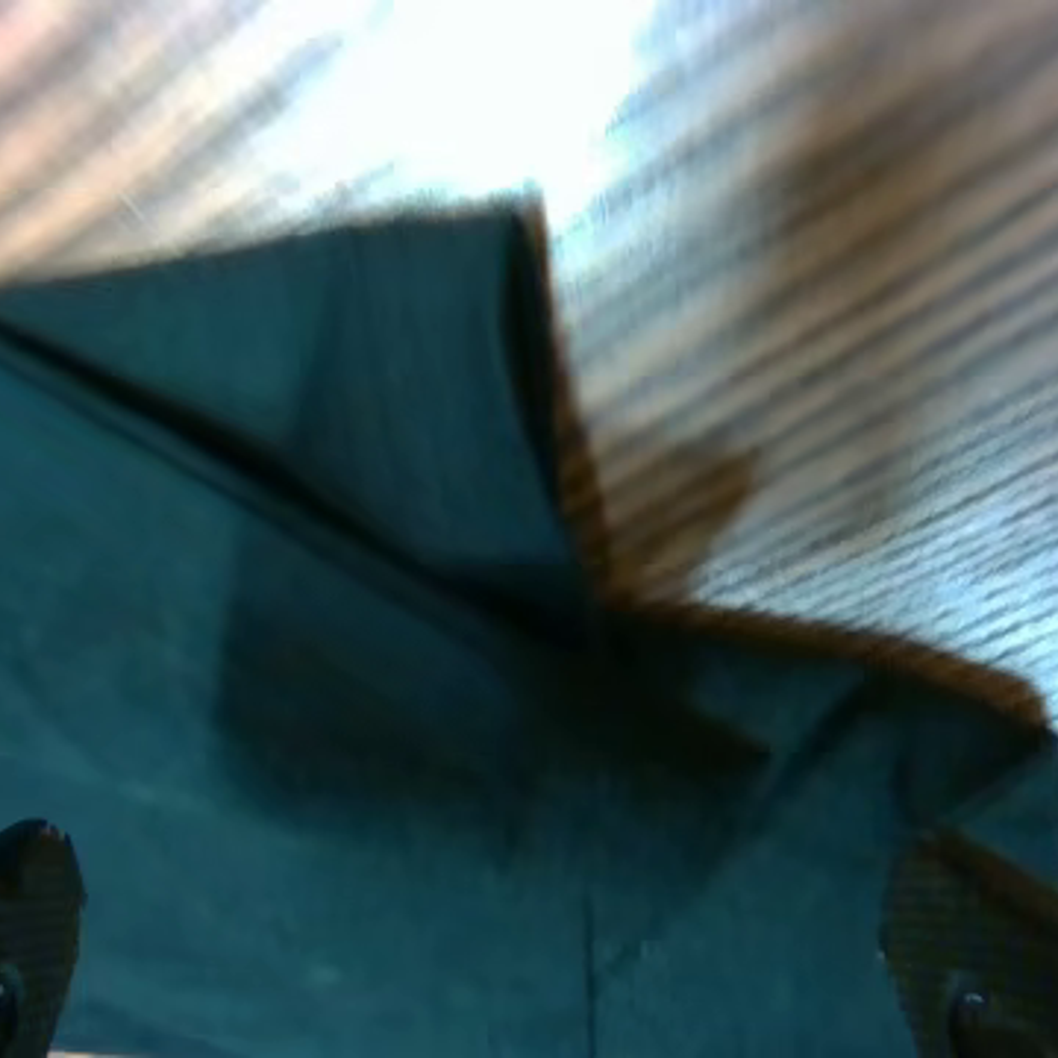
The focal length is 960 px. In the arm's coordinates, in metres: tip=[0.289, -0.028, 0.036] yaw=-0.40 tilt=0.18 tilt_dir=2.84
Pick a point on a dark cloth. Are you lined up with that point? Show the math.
Dark cloth: at (86, 553)
Where the gripper would land: (537, 643)
Offset right in the picture ≈ -0.067 m
Offset up in the picture ≈ 0.007 m
Picture right, in the arm's axes = (cos(yaw), sin(yaw)) = (cos(-0.40), sin(-0.40)) = (0.921, -0.389)
Picture up, in the arm's axes = (-sin(yaw), cos(yaw)) = (0.389, 0.921)
Move = offset right · picture right + offset up · picture up = -0.067 · (0.921, -0.389) + 0.007 · (0.389, 0.921) = (-0.059, 0.033) m
New position = tip + move = (0.289, -0.028) + (-0.059, 0.033) = (0.230, 0.005) m
Length of the move = √((-0.059)² + 0.033²) = 0.068 m
Lined up (within 0.02 m)? 0.068 ≥ 0.02, so no
